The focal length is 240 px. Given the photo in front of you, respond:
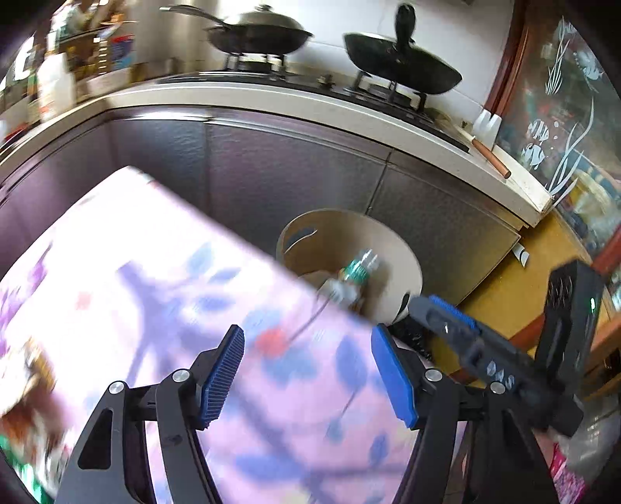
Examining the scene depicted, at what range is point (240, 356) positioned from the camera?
0.108 metres

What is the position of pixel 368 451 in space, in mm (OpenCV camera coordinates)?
(51, 151, 147)

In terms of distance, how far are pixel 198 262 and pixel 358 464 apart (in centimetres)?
23.7

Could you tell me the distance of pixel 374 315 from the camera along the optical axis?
40.0 cm

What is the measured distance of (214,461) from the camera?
120 mm

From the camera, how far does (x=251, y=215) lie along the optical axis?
55.8 centimetres

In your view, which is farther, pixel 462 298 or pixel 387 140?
pixel 462 298

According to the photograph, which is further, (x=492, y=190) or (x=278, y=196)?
(x=278, y=196)

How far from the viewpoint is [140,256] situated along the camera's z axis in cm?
21.0

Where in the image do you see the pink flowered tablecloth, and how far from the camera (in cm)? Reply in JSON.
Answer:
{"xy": [163, 271], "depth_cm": 20.6}

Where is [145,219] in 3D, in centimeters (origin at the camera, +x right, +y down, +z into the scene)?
(-19.8, -5.9, 24.0)

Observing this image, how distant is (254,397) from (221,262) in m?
0.132

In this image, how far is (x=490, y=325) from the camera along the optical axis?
0.459 m

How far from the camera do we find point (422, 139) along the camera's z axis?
321 millimetres

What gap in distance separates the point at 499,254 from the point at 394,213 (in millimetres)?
297

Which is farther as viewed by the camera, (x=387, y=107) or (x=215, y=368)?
(x=387, y=107)

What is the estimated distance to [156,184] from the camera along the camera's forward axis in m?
0.277

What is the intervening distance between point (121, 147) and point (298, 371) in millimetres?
749
